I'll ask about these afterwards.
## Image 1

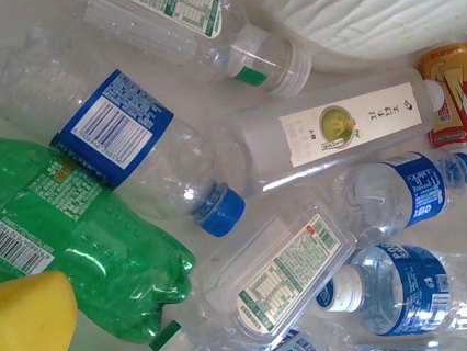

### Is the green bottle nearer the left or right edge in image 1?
Left

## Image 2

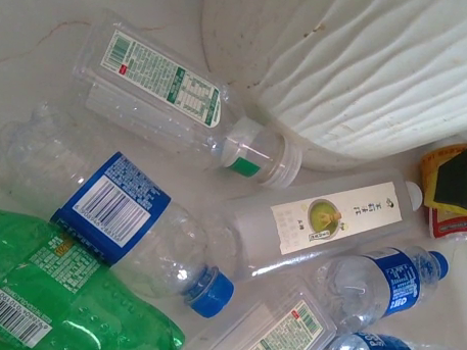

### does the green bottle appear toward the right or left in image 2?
Left

